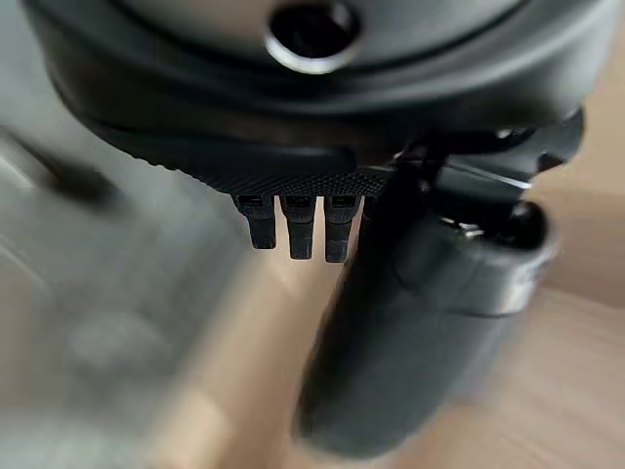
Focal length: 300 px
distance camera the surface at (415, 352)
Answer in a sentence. The surface at (415, 352) lies at roughly 0.068m from the camera.
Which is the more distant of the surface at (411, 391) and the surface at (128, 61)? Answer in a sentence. Of the pair the surface at (411, 391) and the surface at (128, 61), the one farther out is the surface at (411, 391).
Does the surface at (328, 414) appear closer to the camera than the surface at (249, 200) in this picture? Yes.
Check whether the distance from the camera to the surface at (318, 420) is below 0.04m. No.
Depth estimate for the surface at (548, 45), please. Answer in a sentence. Relative to the camera, the surface at (548, 45) sits at a depth of 0.040m.
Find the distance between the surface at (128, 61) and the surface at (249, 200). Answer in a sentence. A straight line from the surface at (128, 61) to the surface at (249, 200) would be 0.087m long.
